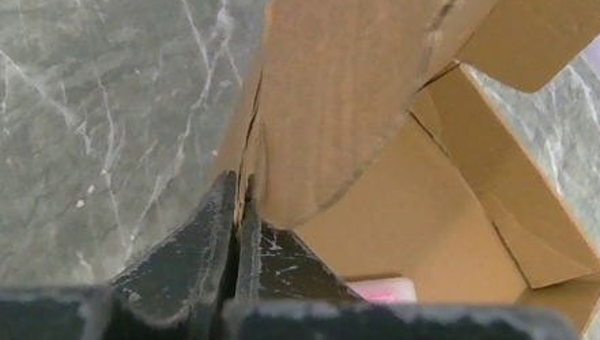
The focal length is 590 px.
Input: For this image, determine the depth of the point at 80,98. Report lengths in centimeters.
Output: Roughly 35.6 centimeters.
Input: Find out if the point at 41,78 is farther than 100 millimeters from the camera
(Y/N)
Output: Y
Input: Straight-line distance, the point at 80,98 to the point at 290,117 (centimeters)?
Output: They're about 27.0 centimeters apart.
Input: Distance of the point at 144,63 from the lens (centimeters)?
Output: Somewhere near 38.5 centimeters.
